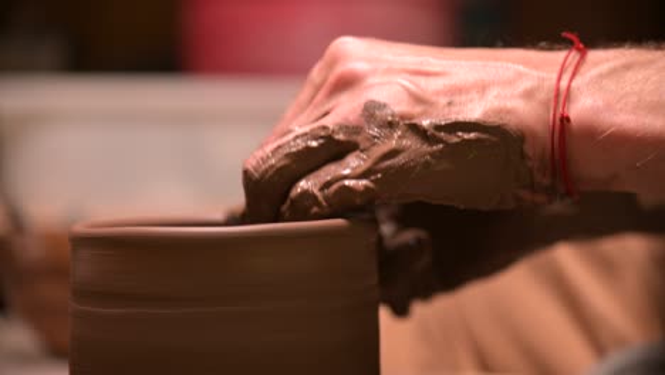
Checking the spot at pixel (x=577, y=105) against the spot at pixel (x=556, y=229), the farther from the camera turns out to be the spot at pixel (x=556, y=229).
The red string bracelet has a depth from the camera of 19.3 in.
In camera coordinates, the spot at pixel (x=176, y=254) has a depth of 17.7 in.
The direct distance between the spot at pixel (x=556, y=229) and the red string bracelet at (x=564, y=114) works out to 5.3 in.
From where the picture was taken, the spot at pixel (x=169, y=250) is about 17.8 in away.
